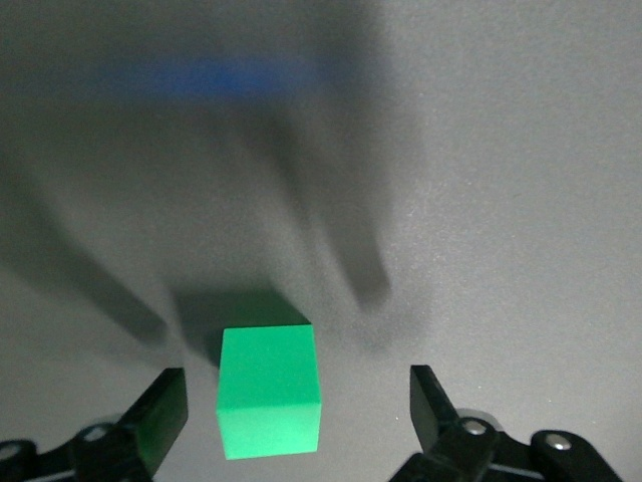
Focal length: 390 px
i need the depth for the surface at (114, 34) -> 87 millimeters
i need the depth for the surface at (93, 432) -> 105 millimeters
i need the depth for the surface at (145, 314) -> 141 millimeters
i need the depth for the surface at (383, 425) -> 214 millimeters
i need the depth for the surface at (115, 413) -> 178 millimeters
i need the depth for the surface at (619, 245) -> 148 millimeters
